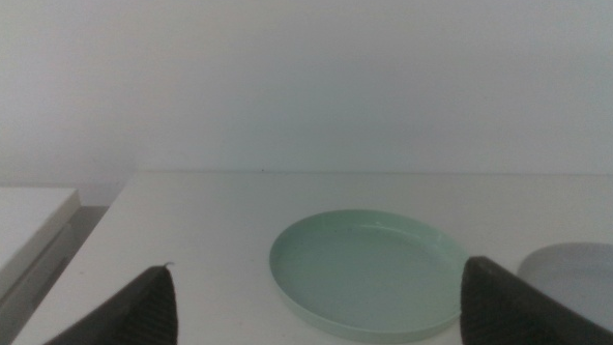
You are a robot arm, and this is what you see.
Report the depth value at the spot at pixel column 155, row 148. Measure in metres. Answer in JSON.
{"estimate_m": 0.630}

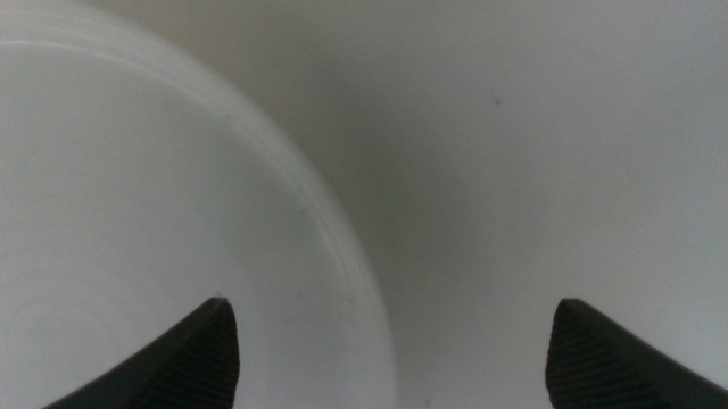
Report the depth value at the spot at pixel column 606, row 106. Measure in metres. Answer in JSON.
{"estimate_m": 0.139}

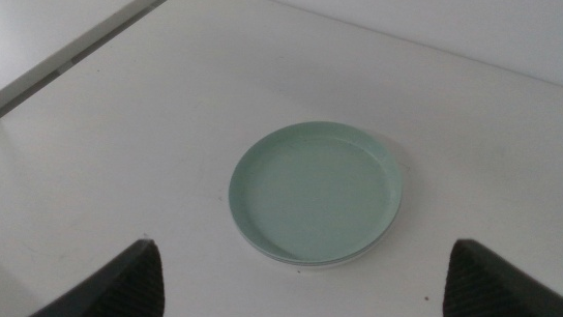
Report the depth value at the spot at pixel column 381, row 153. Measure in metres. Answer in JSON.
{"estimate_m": 0.537}

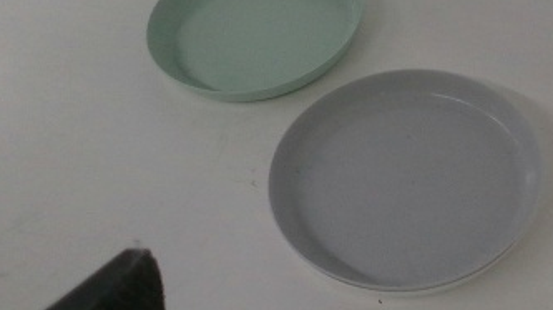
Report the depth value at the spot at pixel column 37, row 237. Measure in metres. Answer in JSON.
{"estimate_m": 0.567}

